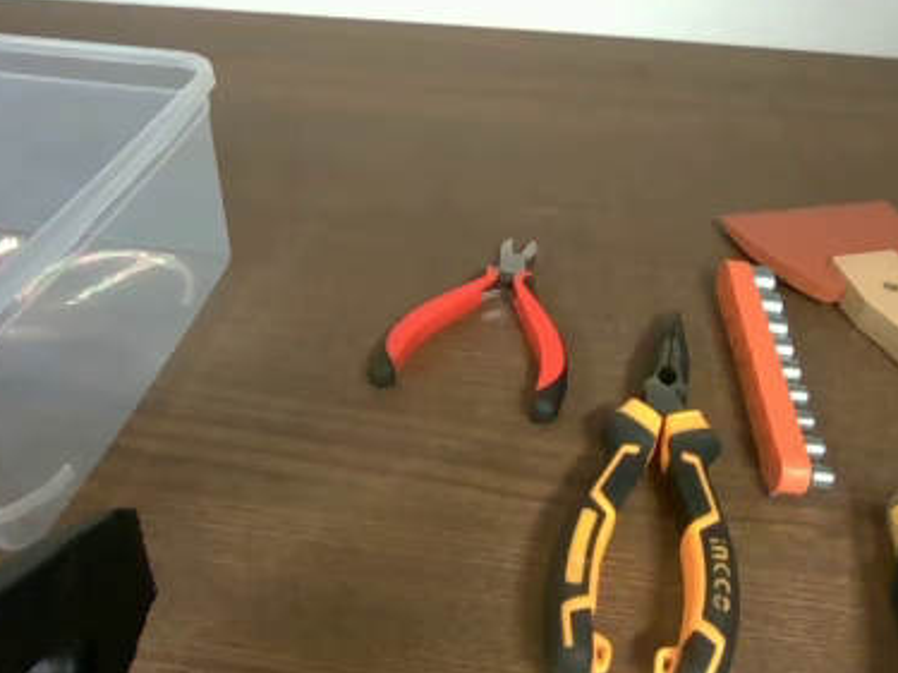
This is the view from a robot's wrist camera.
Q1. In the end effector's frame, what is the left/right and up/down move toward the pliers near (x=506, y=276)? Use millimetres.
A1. Aligning the claw with the pliers near (x=506, y=276) in the gripper's own frame takes 5 mm to the left and 84 mm down.

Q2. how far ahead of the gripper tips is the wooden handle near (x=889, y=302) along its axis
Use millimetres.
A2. Something like 232 mm.

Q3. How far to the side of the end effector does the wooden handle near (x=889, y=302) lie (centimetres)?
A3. Should be 16.4 cm to the right.

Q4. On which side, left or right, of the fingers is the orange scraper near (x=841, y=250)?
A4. It's right for the orange scraper near (x=841, y=250).

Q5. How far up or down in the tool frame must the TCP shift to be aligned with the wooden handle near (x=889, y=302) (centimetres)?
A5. The up/down offset of the wooden handle near (x=889, y=302) from the tool axis, in gripper coordinates, is 8.6 cm down.

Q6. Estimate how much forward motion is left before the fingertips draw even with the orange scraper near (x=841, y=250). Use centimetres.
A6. 27.7 cm.

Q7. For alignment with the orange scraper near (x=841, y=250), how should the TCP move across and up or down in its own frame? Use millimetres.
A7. Go 159 mm to the right and 80 mm down.

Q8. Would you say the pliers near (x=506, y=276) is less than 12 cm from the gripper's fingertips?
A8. nope

